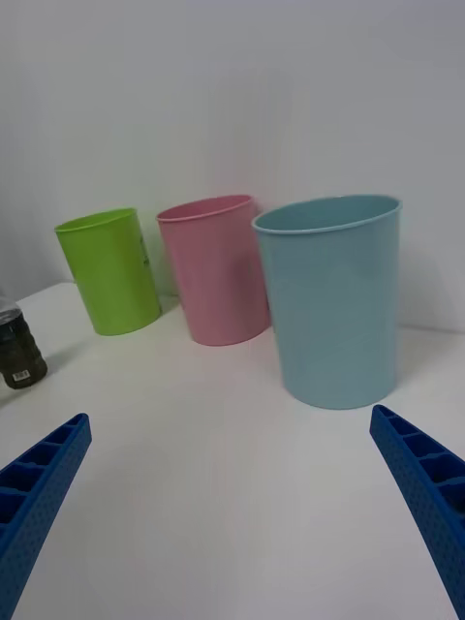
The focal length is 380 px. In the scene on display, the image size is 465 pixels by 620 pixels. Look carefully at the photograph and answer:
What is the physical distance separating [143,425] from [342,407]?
9.91 inches

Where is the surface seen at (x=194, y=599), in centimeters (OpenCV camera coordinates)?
(-2.8, 23.3, 30.6)

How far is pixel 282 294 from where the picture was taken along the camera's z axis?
15.74 inches

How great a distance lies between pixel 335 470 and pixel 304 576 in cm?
10.5

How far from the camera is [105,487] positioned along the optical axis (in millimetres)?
421

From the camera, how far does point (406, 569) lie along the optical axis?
0.291 m

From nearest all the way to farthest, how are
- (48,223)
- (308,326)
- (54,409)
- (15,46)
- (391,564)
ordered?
(391,564), (308,326), (54,409), (15,46), (48,223)

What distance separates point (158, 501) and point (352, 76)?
0.527m

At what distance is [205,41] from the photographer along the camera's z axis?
0.535 meters

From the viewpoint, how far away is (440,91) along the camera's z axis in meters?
0.404

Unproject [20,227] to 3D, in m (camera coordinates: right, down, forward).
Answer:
(-0.607, -0.251, 1.104)

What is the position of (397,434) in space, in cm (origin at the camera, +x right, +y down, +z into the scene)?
(5.9, 4.2, 13.2)

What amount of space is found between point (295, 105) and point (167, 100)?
236 millimetres

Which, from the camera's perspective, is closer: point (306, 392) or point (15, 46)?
point (306, 392)

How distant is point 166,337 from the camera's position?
70.4 cm

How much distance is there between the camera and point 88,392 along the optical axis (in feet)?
1.939

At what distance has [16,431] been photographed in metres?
0.544

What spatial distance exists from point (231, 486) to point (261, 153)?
0.460 meters

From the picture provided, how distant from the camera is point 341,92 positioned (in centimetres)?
46.3

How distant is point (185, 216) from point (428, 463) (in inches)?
23.29

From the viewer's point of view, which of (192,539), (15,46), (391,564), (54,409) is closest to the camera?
(391,564)

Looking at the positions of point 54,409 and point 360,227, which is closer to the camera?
point 360,227
